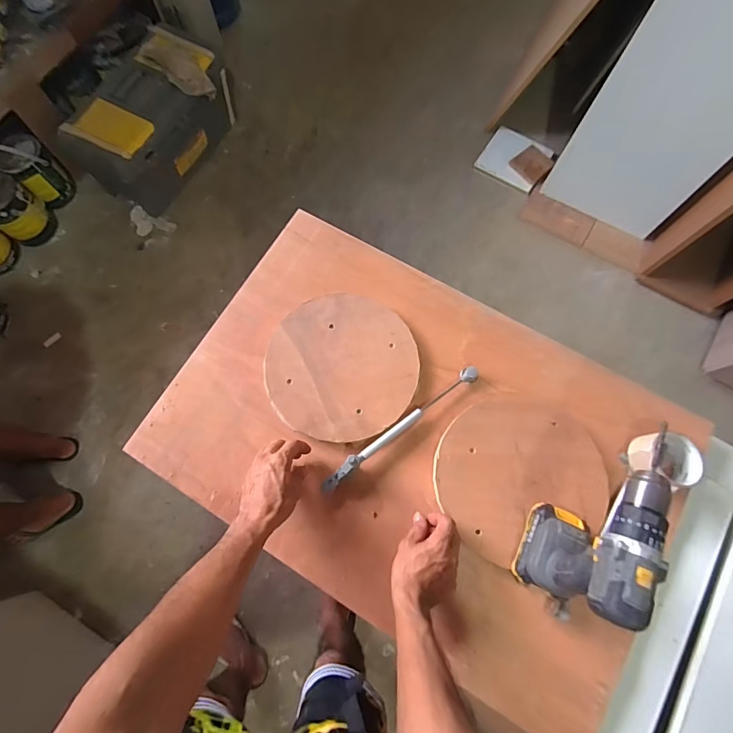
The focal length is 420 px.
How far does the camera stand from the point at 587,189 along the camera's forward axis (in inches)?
55.52

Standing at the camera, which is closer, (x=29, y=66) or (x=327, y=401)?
(x=327, y=401)

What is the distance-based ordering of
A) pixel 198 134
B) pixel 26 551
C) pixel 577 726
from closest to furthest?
1. pixel 577 726
2. pixel 26 551
3. pixel 198 134

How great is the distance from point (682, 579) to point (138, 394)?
1.395 m

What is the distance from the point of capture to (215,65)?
132.4 centimetres

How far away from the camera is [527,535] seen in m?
0.622

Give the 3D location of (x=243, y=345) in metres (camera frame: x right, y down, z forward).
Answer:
(-0.223, -0.037, 0.740)

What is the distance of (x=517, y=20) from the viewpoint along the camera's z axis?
75.41 inches

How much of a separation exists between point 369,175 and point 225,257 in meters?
0.603

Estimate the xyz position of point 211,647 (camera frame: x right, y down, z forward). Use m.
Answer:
(-0.138, 0.249, 0.364)

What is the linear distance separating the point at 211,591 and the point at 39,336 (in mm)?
1334

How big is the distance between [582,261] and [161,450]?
141.1 centimetres

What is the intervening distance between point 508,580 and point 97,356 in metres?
1.322

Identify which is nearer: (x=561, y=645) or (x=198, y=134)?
(x=561, y=645)

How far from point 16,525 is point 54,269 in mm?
823

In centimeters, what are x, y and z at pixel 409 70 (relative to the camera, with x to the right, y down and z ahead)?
(16.0, -114.0, 163.1)

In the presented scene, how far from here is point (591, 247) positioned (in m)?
1.480

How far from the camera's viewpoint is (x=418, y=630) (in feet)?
1.634

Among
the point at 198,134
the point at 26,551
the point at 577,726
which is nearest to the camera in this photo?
the point at 577,726

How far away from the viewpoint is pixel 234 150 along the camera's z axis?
1.514 m

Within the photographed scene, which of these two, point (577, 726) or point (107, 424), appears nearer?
point (577, 726)

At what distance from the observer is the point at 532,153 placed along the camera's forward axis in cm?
153.0

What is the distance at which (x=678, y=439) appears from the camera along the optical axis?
2.198 ft
